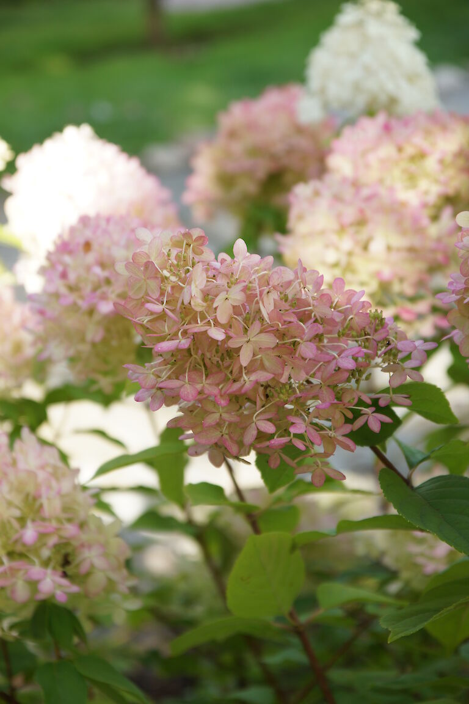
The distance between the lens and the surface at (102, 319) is 33 in.
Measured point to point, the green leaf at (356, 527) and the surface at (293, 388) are 5 in apart.
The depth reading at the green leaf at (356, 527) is 29 in.
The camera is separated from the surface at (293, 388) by 25 in.
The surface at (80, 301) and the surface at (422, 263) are 10 in apart.
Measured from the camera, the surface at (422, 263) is 36 in away.
